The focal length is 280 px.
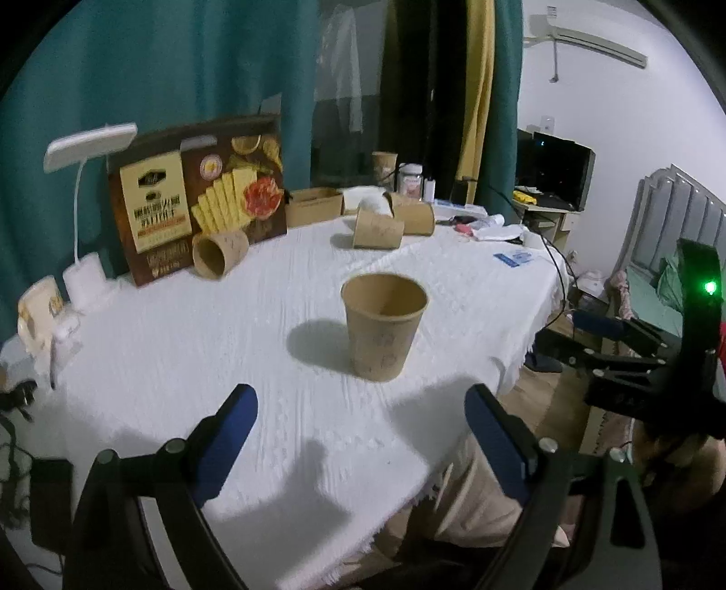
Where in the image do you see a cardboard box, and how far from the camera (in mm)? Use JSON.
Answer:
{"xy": [316, 207], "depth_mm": 600}

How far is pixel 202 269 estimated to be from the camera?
1.370ft

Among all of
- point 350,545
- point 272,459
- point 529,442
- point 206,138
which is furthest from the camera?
point 206,138

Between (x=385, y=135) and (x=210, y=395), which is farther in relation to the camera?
(x=385, y=135)

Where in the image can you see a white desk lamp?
(89, 145)

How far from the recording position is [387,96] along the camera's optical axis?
3.595 ft

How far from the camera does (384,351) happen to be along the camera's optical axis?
0.234m

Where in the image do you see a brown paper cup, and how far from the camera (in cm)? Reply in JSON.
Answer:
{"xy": [384, 325], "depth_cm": 21.1}

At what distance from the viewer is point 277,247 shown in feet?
1.690

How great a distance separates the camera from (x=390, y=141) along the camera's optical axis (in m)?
1.221

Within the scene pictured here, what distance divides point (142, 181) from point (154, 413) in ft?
1.189

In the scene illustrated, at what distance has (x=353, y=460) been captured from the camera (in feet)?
0.648

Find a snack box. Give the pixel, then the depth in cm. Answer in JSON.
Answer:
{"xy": [200, 195], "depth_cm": 40.1}

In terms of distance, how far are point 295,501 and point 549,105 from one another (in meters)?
2.475

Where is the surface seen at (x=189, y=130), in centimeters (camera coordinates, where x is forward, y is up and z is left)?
(32.7, 29.8, 28.2)

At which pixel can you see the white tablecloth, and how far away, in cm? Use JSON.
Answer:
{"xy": [272, 354], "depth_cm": 28.9}

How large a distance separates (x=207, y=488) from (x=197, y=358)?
0.254 meters

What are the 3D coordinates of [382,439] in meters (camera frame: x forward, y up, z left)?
(0.214, -0.108, -0.019)

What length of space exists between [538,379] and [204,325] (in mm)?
1409

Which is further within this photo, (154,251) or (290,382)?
(154,251)

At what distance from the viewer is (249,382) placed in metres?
0.255

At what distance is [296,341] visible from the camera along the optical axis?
307 mm
